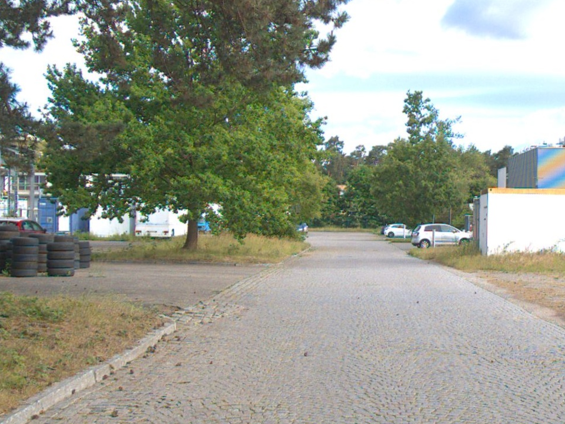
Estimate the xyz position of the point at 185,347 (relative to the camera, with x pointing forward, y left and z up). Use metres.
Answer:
(12.00, 1.20, -1.62)

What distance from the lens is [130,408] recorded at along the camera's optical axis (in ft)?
26.4

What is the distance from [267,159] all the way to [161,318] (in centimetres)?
2099

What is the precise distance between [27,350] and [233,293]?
1124 centimetres

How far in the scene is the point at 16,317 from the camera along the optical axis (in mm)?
11591

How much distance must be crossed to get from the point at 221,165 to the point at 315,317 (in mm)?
19022

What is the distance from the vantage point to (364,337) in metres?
12.9

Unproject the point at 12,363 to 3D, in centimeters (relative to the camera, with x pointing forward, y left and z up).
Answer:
(913, 251, -135)

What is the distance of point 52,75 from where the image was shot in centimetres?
3723

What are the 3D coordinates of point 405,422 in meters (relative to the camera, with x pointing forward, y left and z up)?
(7.27, -0.95, -1.55)

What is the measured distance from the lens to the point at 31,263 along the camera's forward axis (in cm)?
2436

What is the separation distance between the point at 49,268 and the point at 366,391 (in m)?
19.8

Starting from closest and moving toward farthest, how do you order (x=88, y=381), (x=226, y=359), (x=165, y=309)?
(x=88, y=381)
(x=226, y=359)
(x=165, y=309)

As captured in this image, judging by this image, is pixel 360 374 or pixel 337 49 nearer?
pixel 360 374

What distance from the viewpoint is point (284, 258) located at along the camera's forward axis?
3946 cm

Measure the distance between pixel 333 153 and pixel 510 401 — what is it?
2897 centimetres

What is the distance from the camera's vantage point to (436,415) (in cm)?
753

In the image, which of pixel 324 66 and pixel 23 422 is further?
pixel 324 66

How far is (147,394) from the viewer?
8647 mm

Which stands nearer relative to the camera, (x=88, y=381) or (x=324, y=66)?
(x=88, y=381)

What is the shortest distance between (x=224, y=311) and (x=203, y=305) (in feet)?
3.75

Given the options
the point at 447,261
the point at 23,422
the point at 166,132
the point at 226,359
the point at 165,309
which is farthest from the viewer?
the point at 447,261

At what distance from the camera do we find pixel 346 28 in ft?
52.4
